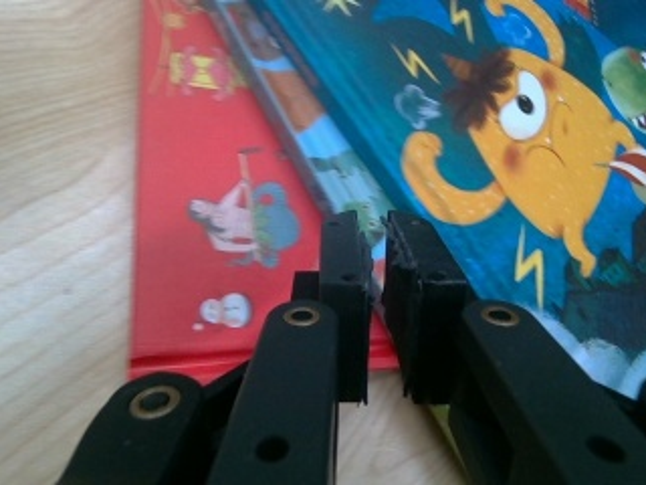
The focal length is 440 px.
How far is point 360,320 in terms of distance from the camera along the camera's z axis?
0.08 metres

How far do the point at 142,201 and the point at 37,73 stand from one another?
5.6cm

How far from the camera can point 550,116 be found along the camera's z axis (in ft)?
0.56

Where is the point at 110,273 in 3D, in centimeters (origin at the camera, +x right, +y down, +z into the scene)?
(-6.2, 0.9, 12.8)

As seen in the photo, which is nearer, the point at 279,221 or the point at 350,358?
the point at 350,358

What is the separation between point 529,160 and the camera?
0.16 meters

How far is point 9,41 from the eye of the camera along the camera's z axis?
0.14m

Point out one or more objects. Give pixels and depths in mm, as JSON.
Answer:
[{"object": "red book", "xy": [206, 192], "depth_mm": 133}]

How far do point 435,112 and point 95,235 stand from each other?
0.12 metres

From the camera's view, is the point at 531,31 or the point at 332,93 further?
the point at 531,31

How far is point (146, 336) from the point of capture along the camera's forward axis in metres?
0.12

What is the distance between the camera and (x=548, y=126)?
6.68 inches

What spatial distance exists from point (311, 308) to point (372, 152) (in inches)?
3.05

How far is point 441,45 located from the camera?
161 millimetres

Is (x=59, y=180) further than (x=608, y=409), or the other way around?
(x=59, y=180)

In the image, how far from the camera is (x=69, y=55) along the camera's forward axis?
0.464ft

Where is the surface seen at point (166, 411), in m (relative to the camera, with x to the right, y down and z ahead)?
(-0.020, 0.022, 0.057)

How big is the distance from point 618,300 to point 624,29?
14.1cm
